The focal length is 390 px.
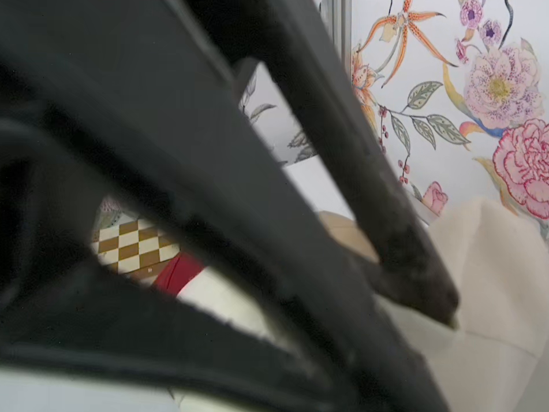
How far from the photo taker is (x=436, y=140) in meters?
0.590

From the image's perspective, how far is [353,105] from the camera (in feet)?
0.216

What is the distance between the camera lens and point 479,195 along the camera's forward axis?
0.542 meters

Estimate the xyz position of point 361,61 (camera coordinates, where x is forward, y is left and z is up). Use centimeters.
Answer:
(71.2, -16.9, 26.4)

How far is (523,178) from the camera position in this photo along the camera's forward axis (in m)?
0.462

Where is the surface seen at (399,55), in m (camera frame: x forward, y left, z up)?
(0.606, -0.211, 0.239)

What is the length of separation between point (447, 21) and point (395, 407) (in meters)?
0.561

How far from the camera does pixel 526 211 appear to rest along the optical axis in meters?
0.473

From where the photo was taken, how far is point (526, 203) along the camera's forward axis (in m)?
0.469

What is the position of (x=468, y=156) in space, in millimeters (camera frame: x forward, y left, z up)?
(538, -292, 68)

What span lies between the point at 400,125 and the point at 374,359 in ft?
2.174

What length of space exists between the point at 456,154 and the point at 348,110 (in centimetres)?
56.6

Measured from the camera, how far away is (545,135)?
1.358 feet

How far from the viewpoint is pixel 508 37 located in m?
0.416

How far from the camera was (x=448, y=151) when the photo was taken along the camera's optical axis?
57.2cm
